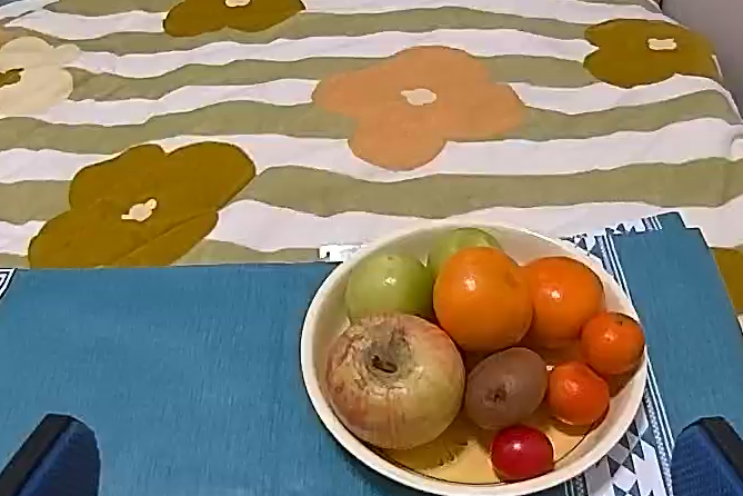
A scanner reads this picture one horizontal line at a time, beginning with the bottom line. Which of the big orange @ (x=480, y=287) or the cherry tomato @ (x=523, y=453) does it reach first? the cherry tomato
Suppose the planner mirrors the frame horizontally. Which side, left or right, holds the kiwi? left
